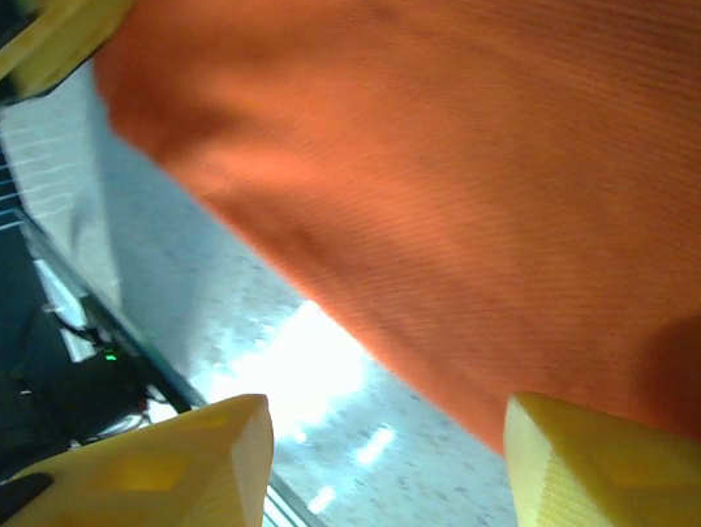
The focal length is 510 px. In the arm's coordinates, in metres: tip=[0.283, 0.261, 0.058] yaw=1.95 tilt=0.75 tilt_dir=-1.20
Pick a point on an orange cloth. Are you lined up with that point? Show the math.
Orange cloth: at (500, 132)
Where the gripper would land if it went straight down: (515, 312)
Error right in the picture ~ -0.008 m
Error up in the picture ~ 0.043 m
Picture right, in the arm's axes = (cos(yaw), sin(yaw)) = (cos(1.95), sin(1.95)) = (-0.370, 0.929)
Picture up, in the arm's axes = (-sin(yaw), cos(yaw)) = (-0.929, -0.370)
Move = error right * picture right + error up * picture up = -0.008 * (-0.370, 0.929) + 0.043 * (-0.929, -0.370) = (-0.037, -0.023) m
New position = tip + move = (0.283, 0.261) + (-0.037, -0.023) = (0.246, 0.238) m
Distance to move = sqrt((-0.037)**2 + (-0.023)**2) = 0.044 m
Lined up (within 0.02 m)? 0.044 >= 0.02, so no
